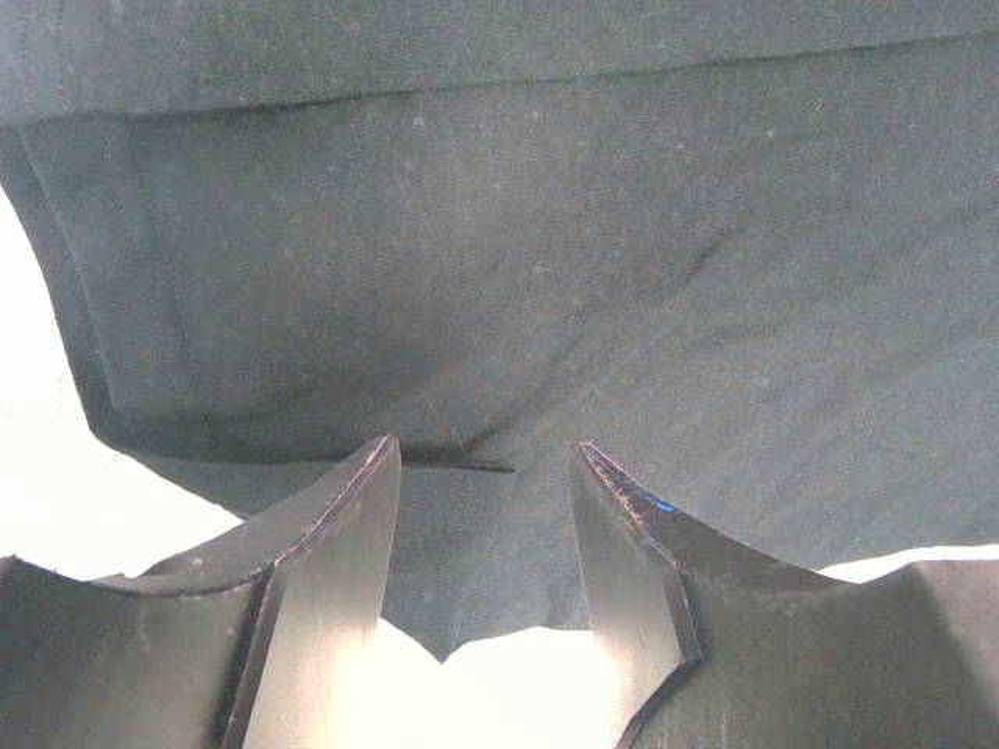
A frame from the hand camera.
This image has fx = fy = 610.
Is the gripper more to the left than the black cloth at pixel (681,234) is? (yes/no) yes
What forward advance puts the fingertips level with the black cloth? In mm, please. roughly 76 millimetres
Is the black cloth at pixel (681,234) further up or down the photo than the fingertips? up
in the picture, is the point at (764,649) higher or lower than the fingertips lower
